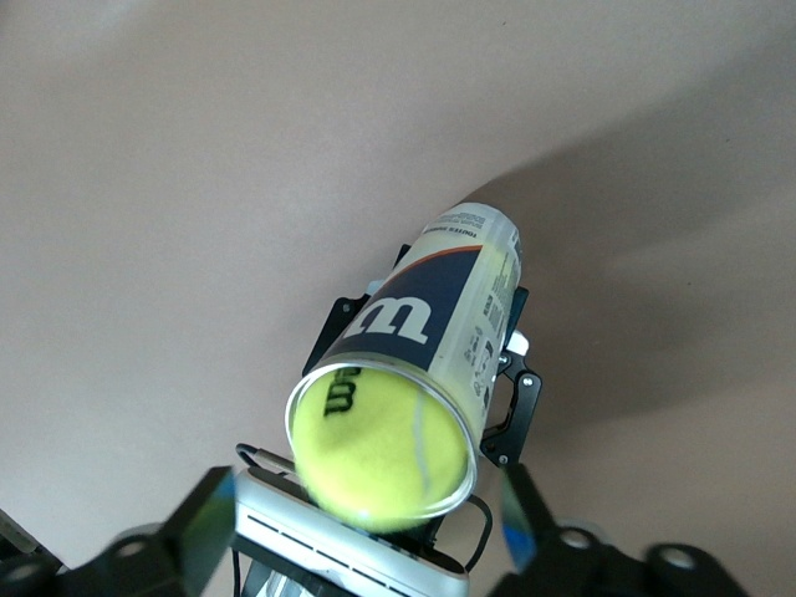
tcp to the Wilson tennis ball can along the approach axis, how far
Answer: 0.014 m
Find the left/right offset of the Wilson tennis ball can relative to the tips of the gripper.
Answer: right by 0.018 m
